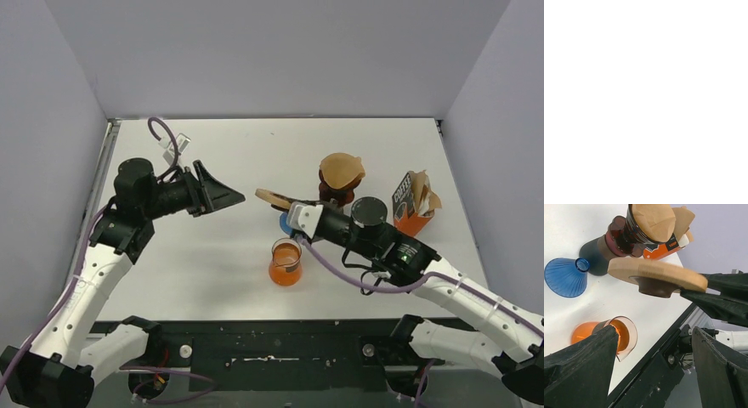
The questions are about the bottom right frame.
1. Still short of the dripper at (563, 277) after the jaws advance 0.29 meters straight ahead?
no
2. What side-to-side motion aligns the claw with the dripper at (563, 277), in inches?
8.4 inches to the left
